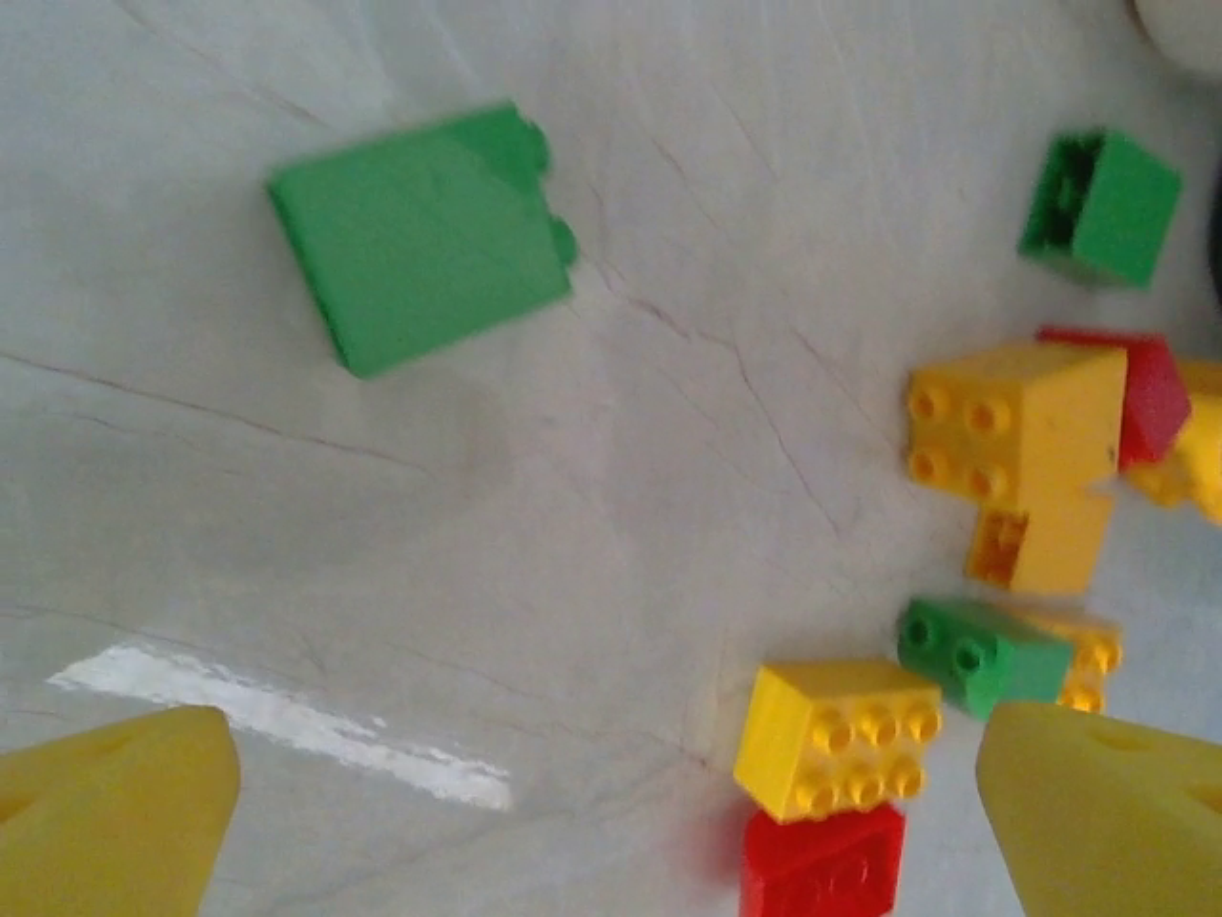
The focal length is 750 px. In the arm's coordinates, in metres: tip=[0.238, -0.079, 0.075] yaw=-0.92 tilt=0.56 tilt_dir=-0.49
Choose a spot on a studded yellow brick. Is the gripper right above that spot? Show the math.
Studded yellow brick: at (837, 738)
Spot straight below the gripper: (447, 584)
Gap right in the image ≈ 0.083 m
Gap up in the image ≈ -0.048 m
Image right, in the arm's axes = (cos(yaw), sin(yaw)) = (cos(-0.92), sin(-0.92)) = (0.606, -0.796)
Image up, in the arm's axes = (-sin(yaw), cos(yaw)) = (0.796, 0.606)
Move = gap right · image right + gap up · image up = 0.083 · (0.606, -0.796) + (-0.048) · (0.796, 0.606) = (0.012, -0.095) m
Goal = tip + move = (0.238, -0.079) + (0.012, -0.095) = (0.250, -0.174) m
Length of the move = √(0.012² + (-0.095)²) = 0.096 m
Lined up (within 0.02 m)? 0.096 ≥ 0.02, so no
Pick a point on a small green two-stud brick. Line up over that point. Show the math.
Small green two-stud brick: at (984, 650)
Spot straight below the gripper: (447, 584)
Gap right in the image ≈ 0.125 m
Gap up in the image ≈ -0.034 m
Image right, in the arm's axes = (cos(yaw), sin(yaw)) = (cos(-0.92), sin(-0.92)) = (0.606, -0.796)
Image up, in the arm's axes = (-sin(yaw), cos(yaw)) = (0.796, 0.606)
Move = gap right · image right + gap up · image up = 0.125 · (0.606, -0.796) + (-0.034) · (0.796, 0.606) = (0.049, -0.120) m
Goal = tip + move = (0.238, -0.079) + (0.049, -0.120) = (0.287, -0.199) m
Length of the move = √(0.049² + (-0.120)²) = 0.130 m
Already lined up (within 0.02 m)? 0.130 ≥ 0.02, so no
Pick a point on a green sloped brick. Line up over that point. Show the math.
Green sloped brick: at (421, 239)
Spot straight below the gripper: (447, 584)
Gap right in the image ≈ -0.006 m
Gap up in the image ≈ 0.063 m
Image right, in the arm's axes = (cos(yaw), sin(yaw)) = (cos(-0.92), sin(-0.92)) = (0.606, -0.796)
Image up, in the arm's axes = (-sin(yaw), cos(yaw)) = (0.796, 0.606)
Move = gap right · image right + gap up · image up = -0.006 · (0.606, -0.796) + 0.063 · (0.796, 0.606) = (0.047, 0.043) m
Goal = tip + move = (0.238, -0.079) + (0.047, 0.043) = (0.285, -0.036) m
Length of the move = √(0.047² + 0.043²) = 0.064 m
Already lined up (within 0.02 m)? 0.064 ≥ 0.02, so no
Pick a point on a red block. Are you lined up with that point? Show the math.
Red block: at (821, 866)
Spot straight below the gripper: (447, 584)
Gap right in the image ≈ 0.082 m
Gap up in the image ≈ -0.082 m
Image right, in the arm's axes = (cos(yaw), sin(yaw)) = (cos(-0.92), sin(-0.92)) = (0.606, -0.796)
Image up, in the arm's axes = (-sin(yaw), cos(yaw)) = (0.796, 0.606)
Move = gap right · image right + gap up · image up = 0.082 · (0.606, -0.796) + (-0.082) · (0.796, 0.606) = (-0.016, -0.115) m
Goal = tip + move = (0.238, -0.079) + (-0.016, -0.115) = (0.222, -0.194) m
Length of the move = √((-0.016)² + (-0.115)²) = 0.116 m
Lined up (within 0.02 m)? 0.116 ≥ 0.02, so no
